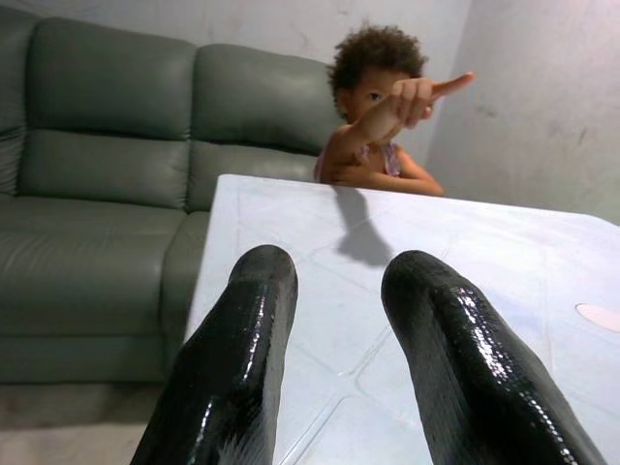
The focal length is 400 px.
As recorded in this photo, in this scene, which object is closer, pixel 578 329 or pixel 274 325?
pixel 274 325

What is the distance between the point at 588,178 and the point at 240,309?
1.202 meters

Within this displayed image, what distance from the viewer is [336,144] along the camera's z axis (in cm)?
79.5

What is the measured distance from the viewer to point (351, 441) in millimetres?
194

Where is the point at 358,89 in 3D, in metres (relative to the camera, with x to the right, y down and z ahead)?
(0.087, -0.293, 0.808)

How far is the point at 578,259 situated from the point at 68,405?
3.562 ft

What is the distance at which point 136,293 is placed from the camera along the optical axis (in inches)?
32.54

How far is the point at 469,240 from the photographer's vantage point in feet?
1.758

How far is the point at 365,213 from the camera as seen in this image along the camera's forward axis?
569 mm

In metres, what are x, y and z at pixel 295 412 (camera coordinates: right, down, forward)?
(-0.011, 0.094, 0.206)

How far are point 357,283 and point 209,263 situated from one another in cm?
13.3

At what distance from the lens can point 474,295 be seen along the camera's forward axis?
0.074 m

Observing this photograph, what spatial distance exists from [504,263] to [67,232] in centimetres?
91.4

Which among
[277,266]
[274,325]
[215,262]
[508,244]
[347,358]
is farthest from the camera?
[508,244]

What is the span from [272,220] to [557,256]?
1.276ft

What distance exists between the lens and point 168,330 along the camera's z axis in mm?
875

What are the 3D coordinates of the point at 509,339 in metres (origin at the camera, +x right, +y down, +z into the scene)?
(0.032, 0.018, 0.065)

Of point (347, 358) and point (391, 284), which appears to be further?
point (347, 358)

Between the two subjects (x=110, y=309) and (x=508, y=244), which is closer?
(x=508, y=244)

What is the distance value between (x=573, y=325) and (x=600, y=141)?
0.862m

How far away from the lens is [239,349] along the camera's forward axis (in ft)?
0.198

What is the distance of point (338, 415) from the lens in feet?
0.684

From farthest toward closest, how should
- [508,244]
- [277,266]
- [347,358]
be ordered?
[508,244]
[347,358]
[277,266]
